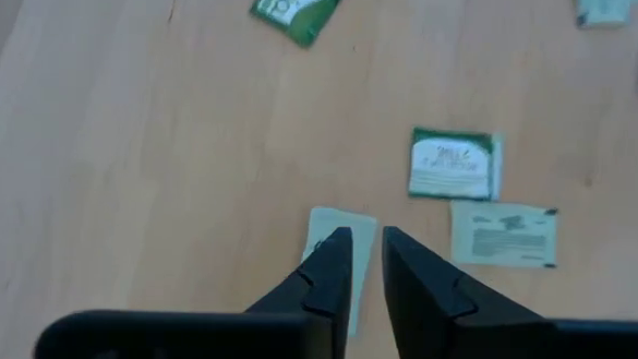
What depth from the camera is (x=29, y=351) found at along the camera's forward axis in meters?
0.163

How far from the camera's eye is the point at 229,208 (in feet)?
0.595

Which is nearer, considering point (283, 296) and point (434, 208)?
point (283, 296)

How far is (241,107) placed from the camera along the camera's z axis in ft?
0.622

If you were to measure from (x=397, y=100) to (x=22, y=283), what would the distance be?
209 mm

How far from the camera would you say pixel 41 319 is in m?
0.166

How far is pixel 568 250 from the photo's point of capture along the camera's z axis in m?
0.195

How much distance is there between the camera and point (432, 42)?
206 mm

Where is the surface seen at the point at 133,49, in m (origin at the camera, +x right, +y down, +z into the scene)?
(-0.099, -0.069, 0.189)

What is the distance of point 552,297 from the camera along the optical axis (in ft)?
0.623

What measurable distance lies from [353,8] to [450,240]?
0.468 ft

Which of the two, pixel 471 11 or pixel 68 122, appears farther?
pixel 471 11

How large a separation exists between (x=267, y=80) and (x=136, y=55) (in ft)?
0.231

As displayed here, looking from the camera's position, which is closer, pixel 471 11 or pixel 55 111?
pixel 55 111

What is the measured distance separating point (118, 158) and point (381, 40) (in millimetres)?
156

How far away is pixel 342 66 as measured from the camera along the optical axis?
19.9cm

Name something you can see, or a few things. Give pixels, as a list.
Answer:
- pale packet (337, 218)

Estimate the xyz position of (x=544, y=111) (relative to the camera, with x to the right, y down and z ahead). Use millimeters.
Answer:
(134, -40, 206)
